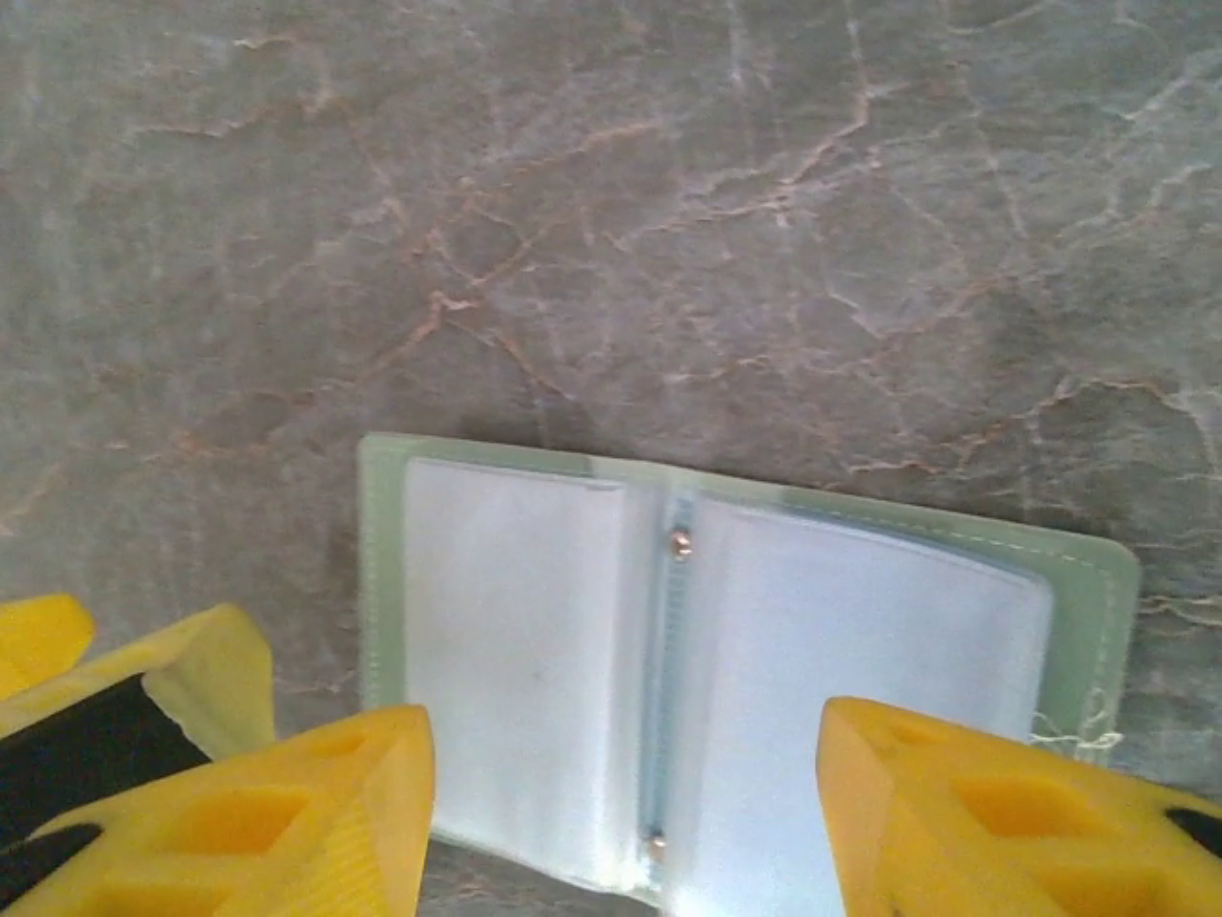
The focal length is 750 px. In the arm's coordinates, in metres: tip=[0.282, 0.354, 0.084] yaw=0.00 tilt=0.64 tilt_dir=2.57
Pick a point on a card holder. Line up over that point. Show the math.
Card holder: at (625, 639)
Where the gripper would land: (781, 607)
Offset right in the image ≈ -0.035 m
Offset up in the image ≈ -0.013 m
Image right, in the arm's axes = (cos(yaw), sin(yaw)) = (cos(0.00), sin(0.00)) = (1.000, 0.000)
Image up, in the arm's axes = (-sin(yaw), cos(yaw)) = (0.000, 1.000)
Move = offset right × image right + offset up × image up = -0.035 × (1.000, 0.000) + (-0.013) × (0.000, 1.000) = (-0.035, -0.013) m
Goal = tip + move = (0.282, 0.354) + (-0.035, -0.013) = (0.247, 0.341) m
Length of the move = √((-0.035)² + (-0.013)²) = 0.037 m
Already lined up (within 0.02 m)? 0.037 ≥ 0.02, so no
